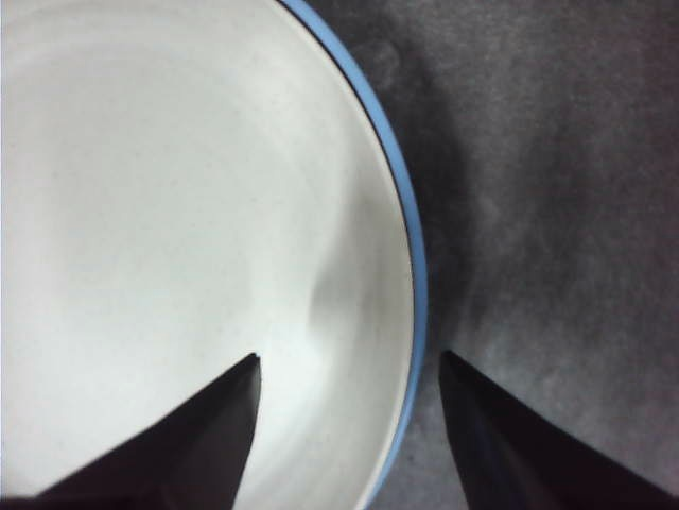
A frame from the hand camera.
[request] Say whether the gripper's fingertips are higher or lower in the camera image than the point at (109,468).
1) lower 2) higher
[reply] 2
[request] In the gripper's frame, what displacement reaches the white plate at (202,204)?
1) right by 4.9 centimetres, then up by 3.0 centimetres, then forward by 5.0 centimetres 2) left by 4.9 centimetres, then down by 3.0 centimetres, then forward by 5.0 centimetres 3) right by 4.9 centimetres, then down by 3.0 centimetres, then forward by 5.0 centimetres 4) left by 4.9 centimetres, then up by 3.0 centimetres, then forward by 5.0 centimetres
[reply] 4
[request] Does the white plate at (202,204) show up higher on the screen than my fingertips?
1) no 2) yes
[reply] 2
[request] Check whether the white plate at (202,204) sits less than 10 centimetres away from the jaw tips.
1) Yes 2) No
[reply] 1
